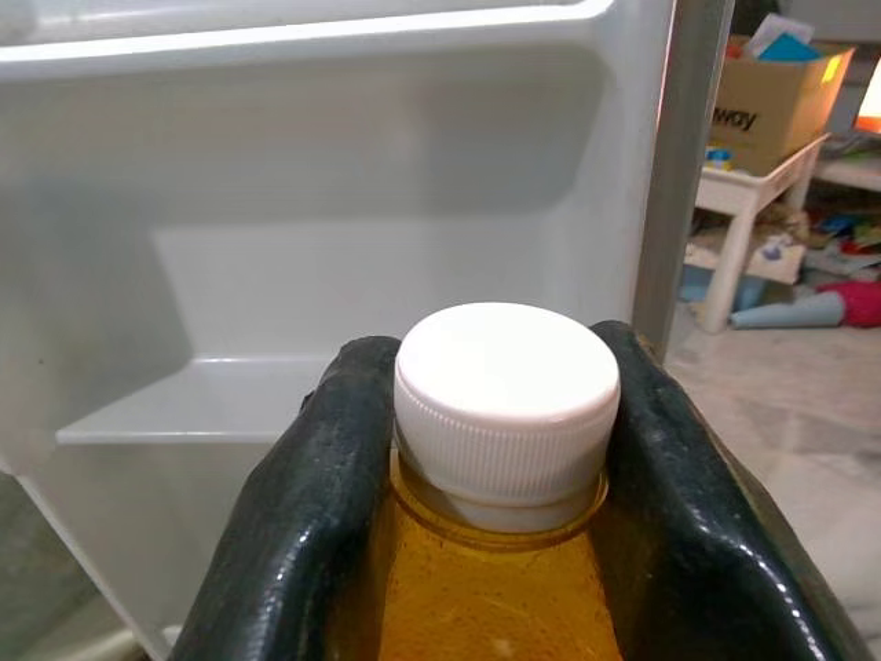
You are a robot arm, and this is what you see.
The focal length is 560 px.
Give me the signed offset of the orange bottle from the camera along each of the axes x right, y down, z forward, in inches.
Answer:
[0.3, 1.2, 2.7]
